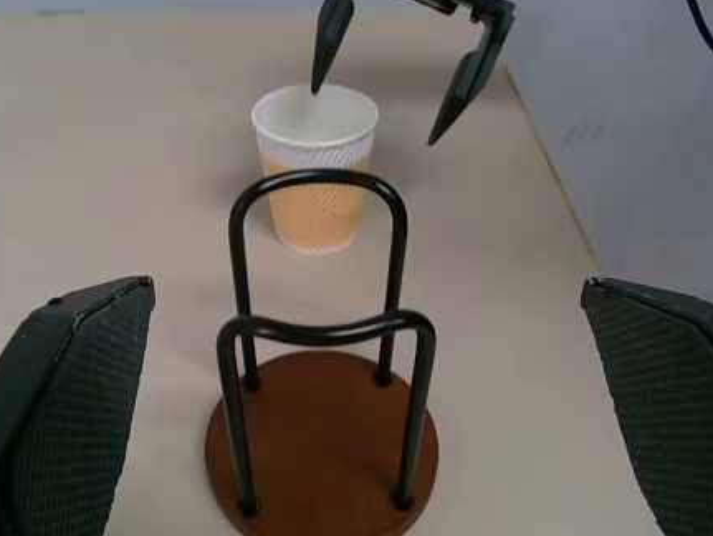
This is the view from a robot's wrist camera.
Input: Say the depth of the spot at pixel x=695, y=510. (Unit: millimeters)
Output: Measured from the camera, the spot at pixel x=695, y=510 is 80mm away.
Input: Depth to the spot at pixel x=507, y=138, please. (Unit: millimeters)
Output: Seen from the camera, the spot at pixel x=507, y=138 lies at a depth of 508mm.
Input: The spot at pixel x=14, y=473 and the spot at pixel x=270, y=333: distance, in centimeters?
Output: The spot at pixel x=270, y=333 lies at a distance from the spot at pixel x=14, y=473 of about 12.8cm.
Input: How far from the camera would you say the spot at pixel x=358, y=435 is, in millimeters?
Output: Measured from the camera, the spot at pixel x=358, y=435 is 296mm away.
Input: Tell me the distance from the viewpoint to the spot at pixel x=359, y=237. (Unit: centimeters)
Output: The camera is separated from the spot at pixel x=359, y=237 by 41.4cm.
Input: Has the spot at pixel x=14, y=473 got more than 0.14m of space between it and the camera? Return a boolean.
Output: False
